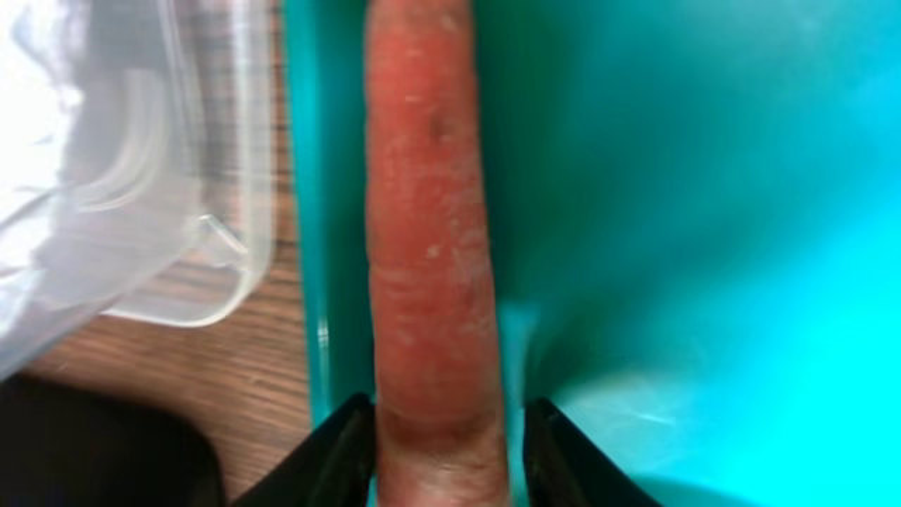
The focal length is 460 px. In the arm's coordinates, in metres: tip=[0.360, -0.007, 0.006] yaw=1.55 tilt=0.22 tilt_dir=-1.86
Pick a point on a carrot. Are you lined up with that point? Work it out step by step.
Carrot: pixel (439, 407)
Spot straight below the gripper: (447, 416)
Offset right in the image ~ 0.002 m
Offset up in the image ~ 0.015 m
Image right, in the arm's axes = (cos(yaw), sin(yaw)) = (cos(1.55), sin(1.55)) = (0.021, 1.000)
Image up, in the arm's axes = (-sin(yaw), cos(yaw)) = (-1.000, 0.021)
Move = offset right * image right + offset up * image up = 0.002 * (0.021, 1.000) + 0.015 * (-1.000, 0.021) = (-0.015, 0.002) m
Goal = tip + move = (0.360, -0.007) + (-0.015, 0.002) = (0.345, -0.005) m
Length of the move = sqrt((-0.015)**2 + 0.002**2) = 0.015 m
Lined up (within 0.02 m)? 0.015 < 0.02, so yes
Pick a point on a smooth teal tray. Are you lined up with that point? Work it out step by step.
Smooth teal tray: pixel (693, 117)
Spot straight below the gripper: (447, 416)
Offset right in the image ~ 0.037 m
Offset up in the image ~ 0.061 m
Image right, in the arm's axes = (cos(yaw), sin(yaw)) = (cos(1.55), sin(1.55)) = (0.021, 1.000)
Image up, in the arm's axes = (-sin(yaw), cos(yaw)) = (-1.000, 0.021)
Move = offset right * image right + offset up * image up = 0.037 * (0.021, 1.000) + 0.061 * (-1.000, 0.021) = (-0.060, 0.038) m
Goal = tip + move = (0.360, -0.007) + (-0.060, 0.038) = (0.300, 0.031) m
Length of the move = sqrt((-0.060)**2 + 0.038**2) = 0.071 m
Lined up (within 0.02 m)? 0.071 >= 0.02, so no
